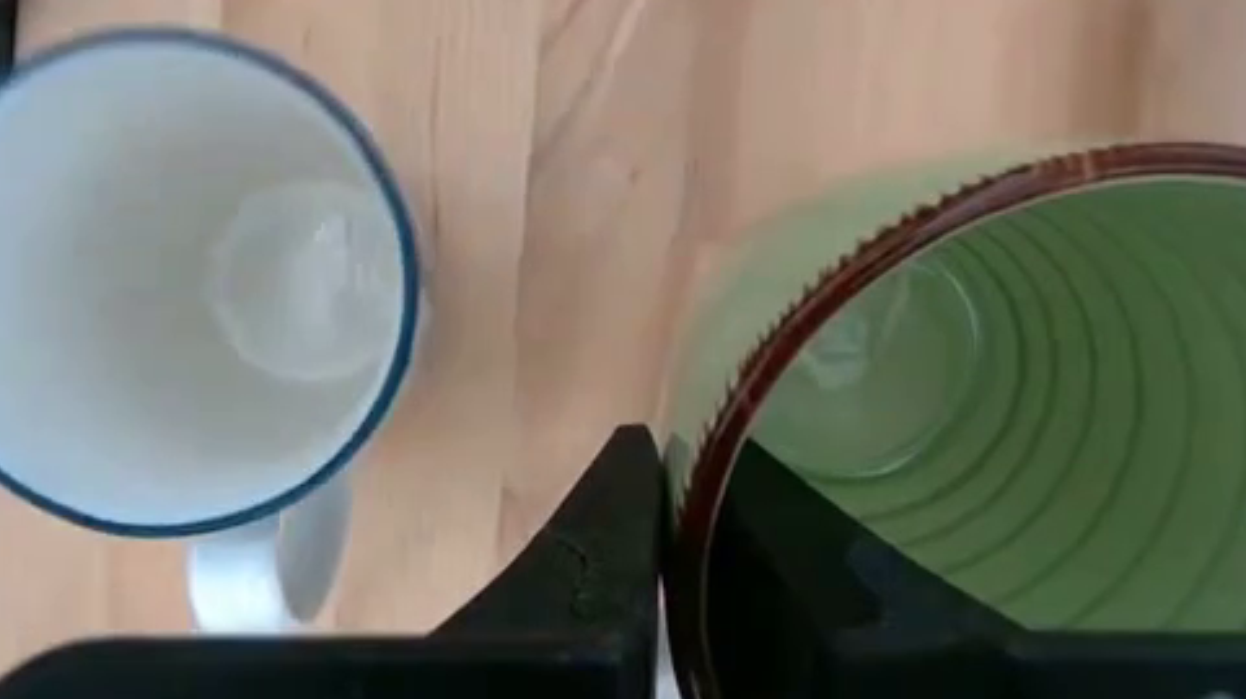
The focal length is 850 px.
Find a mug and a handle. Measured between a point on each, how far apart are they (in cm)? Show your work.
Mug: pixel (211, 335), depth ≈ 23.9 cm
Handle: pixel (262, 565), depth ≈ 15.1 cm
Difference across the image ≈ 6.4 cm
Depth difference = 23.9 − 15.1 = 8.8 cm
Straight-line distance = √(difference across the image² + depth difference²) = √(6.4² + 8.8²) = 10.9 cm
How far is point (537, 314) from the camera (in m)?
0.254
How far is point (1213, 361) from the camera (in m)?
0.118
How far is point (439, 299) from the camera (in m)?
0.251
